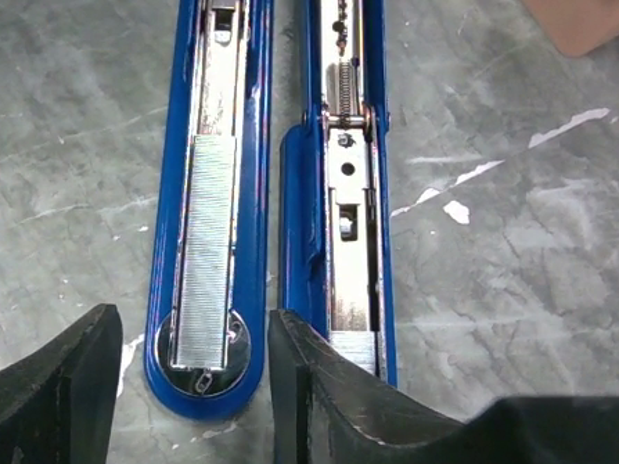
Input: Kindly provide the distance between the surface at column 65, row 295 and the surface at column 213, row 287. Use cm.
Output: Close to 5.7 cm.
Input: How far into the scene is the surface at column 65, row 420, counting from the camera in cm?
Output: Roughly 8.8 cm.
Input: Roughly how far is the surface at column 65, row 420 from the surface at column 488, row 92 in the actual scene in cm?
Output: The distance is about 17.7 cm.
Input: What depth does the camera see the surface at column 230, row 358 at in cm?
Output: Roughly 17.1 cm from the viewpoint.
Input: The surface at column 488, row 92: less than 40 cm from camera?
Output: Yes
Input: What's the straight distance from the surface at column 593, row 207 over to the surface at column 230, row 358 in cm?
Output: approx 12.8 cm
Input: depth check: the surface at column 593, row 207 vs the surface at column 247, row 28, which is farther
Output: The surface at column 593, row 207 is the farther one.
